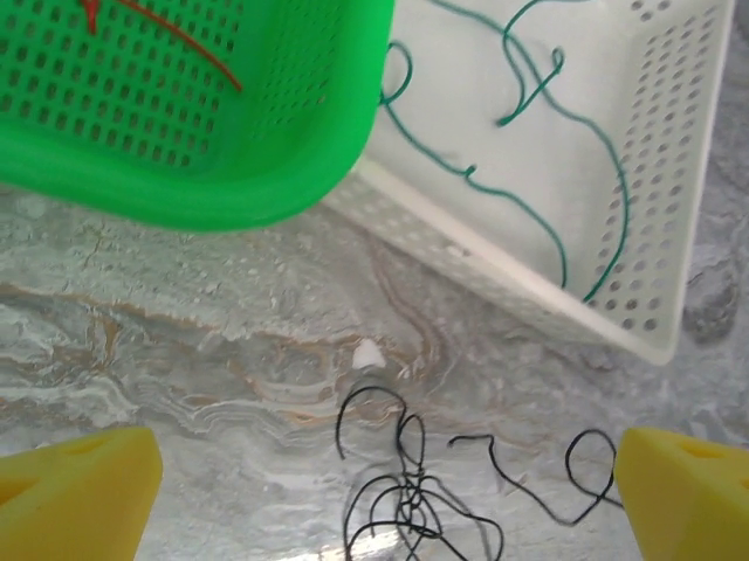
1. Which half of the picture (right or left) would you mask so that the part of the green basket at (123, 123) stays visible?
right
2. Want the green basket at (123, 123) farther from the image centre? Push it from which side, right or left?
right
